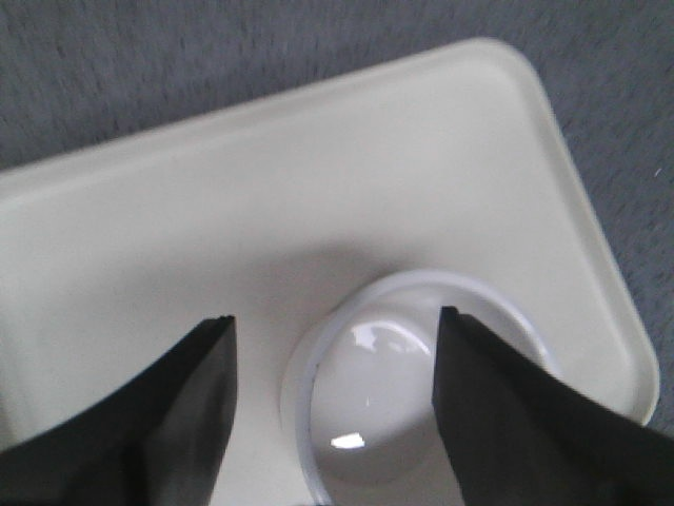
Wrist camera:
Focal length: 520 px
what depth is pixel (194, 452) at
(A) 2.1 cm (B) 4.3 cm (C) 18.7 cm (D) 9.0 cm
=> D
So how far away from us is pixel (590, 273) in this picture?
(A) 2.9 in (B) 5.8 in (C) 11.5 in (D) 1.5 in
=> C
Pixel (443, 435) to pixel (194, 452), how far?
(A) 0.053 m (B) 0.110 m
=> A
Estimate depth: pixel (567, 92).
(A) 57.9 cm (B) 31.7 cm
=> B
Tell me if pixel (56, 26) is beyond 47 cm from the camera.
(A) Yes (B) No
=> B
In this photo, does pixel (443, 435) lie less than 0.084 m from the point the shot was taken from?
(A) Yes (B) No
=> B
